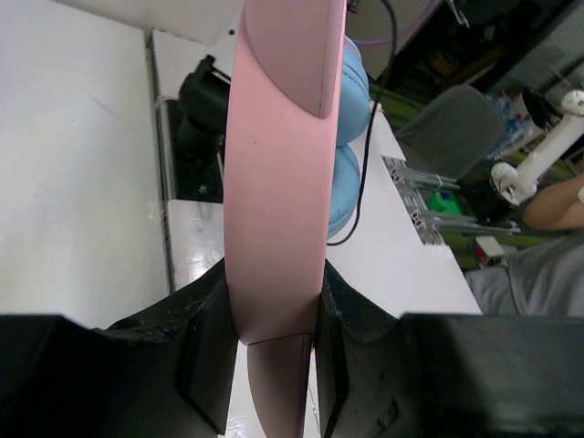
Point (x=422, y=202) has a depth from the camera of 33 inches.
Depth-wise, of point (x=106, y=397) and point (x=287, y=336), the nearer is point (x=106, y=397).
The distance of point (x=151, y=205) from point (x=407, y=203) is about 21 inches.
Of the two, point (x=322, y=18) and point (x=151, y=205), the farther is point (x=151, y=205).
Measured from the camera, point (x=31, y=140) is 17 inches away.
